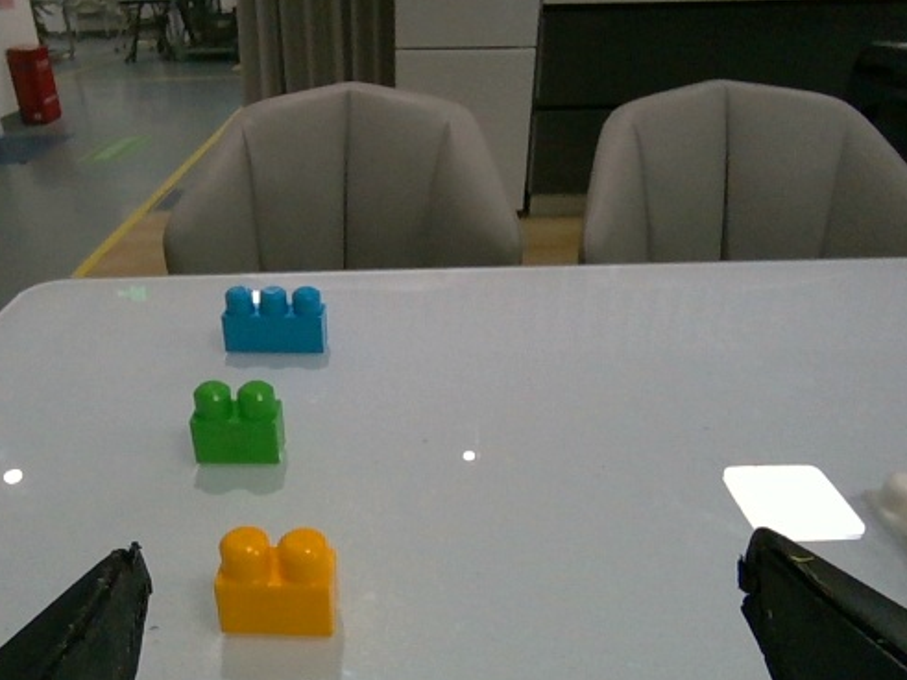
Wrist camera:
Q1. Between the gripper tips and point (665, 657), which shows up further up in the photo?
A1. In the photo, the gripper tips appear further up.

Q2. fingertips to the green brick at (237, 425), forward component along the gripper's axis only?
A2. Counting only the direction the gripper points, the green brick at (237, 425) is ahead of the jaw tips by 36.9 centimeters.

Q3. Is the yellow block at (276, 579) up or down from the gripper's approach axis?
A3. To aim directly at the yellow block at (276, 579), the end effector must shift, in its own frame, down.

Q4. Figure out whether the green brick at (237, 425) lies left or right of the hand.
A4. With respect to the fingers, the green brick at (237, 425) is located on the left.

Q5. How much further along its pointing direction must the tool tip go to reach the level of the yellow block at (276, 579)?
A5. Moving straight along its axis, the tool tip reaches the level of the yellow block at (276, 579) after 21.2 centimeters.

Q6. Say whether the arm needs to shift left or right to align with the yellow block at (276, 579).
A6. To reach the yellow block at (276, 579), the hand has to go left.

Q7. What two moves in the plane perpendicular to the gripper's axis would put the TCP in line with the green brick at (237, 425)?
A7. The alignment correction needed for the green brick at (237, 425) in the end effector's frame is 9.5 centimeters left and 22.5 centimeters down.

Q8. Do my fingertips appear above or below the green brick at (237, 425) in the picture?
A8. The fingertips appear below the green brick at (237, 425) in the picture.

